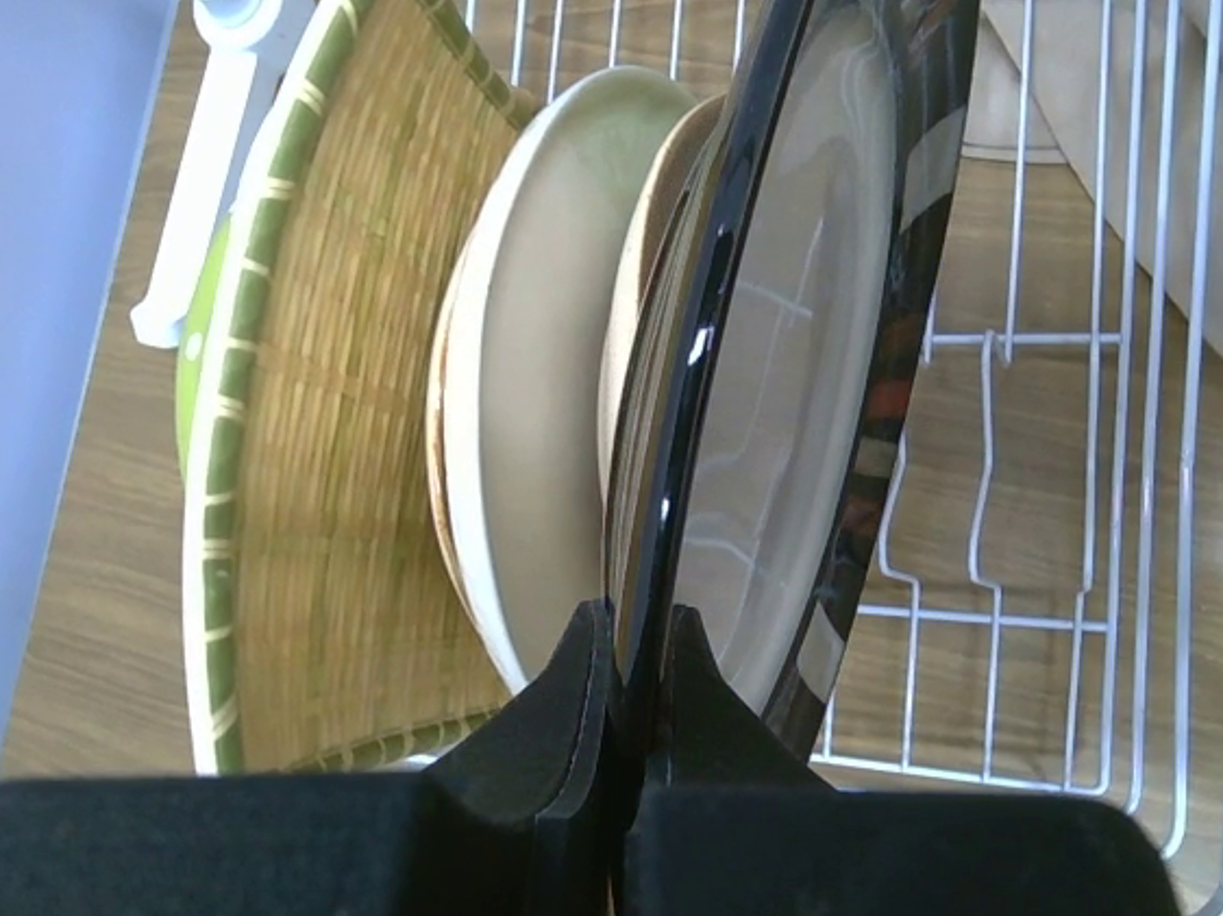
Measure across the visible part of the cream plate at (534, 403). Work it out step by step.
Actual span ≈ 14.6 cm
Edges: (481, 635), (603, 69)
Apparent span = √((603 - 481)² + (635 - 69)²) = 579 px
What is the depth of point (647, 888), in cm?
3.1
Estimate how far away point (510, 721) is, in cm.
9.4
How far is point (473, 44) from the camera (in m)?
0.237
